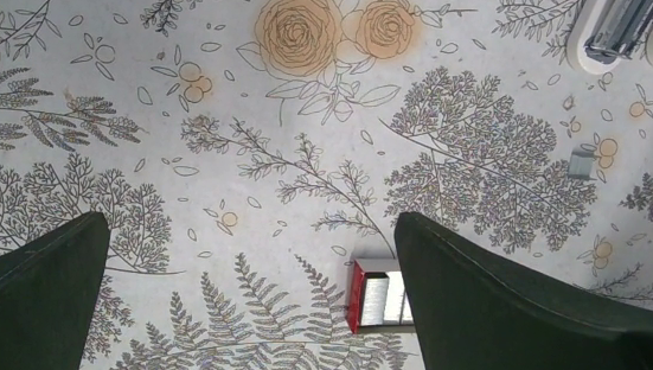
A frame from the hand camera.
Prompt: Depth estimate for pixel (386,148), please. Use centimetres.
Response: Around 25.4 centimetres.

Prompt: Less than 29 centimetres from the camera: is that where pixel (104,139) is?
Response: Yes.

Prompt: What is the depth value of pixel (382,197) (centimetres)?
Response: Around 26.1 centimetres.

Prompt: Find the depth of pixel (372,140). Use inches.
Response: Around 9.9 inches.

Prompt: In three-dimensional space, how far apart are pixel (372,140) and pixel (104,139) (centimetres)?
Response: Around 12.5 centimetres.

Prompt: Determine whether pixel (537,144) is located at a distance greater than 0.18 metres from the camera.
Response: Yes.

